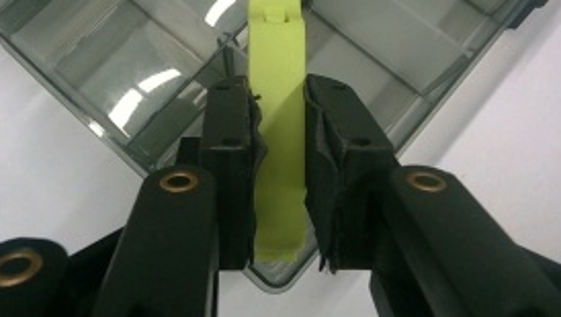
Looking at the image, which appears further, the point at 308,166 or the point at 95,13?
the point at 95,13

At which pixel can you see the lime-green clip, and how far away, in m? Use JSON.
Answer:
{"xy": [279, 111], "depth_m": 0.092}

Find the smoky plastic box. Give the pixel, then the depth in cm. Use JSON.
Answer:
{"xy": [119, 50], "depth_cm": 18.2}

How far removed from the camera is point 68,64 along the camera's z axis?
17.9cm

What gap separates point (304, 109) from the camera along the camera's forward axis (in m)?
0.093

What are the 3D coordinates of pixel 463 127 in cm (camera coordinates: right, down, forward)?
(7.5, -1.3, 18.8)

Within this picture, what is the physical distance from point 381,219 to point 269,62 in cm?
3.9

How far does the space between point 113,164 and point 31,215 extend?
0.037 metres

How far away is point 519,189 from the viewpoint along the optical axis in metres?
0.184

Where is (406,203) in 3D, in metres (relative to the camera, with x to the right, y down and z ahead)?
(0.018, 0.007, 0.067)

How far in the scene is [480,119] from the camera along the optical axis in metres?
0.189

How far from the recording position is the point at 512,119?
0.622ft

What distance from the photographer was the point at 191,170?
71 mm

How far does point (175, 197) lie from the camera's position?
0.066m

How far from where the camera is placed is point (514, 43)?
7.73 inches

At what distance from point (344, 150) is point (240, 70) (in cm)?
8.2

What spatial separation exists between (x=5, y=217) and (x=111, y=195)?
4.2 centimetres

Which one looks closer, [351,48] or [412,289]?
[412,289]

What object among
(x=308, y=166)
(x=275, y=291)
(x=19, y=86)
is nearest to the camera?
(x=308, y=166)
